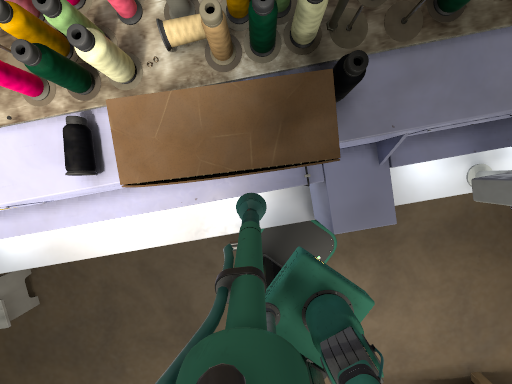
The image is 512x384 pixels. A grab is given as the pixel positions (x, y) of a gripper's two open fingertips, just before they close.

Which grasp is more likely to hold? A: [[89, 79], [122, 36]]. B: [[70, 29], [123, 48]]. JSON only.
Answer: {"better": "B", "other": "slips"}

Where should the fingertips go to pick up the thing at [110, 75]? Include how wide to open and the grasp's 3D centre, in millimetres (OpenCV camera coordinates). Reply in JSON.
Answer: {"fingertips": [[84, 69], [107, 28]], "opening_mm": 72, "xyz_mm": [-251, -224, 336]}

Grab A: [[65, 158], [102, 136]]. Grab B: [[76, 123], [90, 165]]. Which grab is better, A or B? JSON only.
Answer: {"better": "A", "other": "too_narrow"}

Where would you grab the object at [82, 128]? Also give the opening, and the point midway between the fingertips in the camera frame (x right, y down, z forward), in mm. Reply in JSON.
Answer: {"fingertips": [[62, 153], [104, 146]], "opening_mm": 85, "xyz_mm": [-338, -82, 421]}

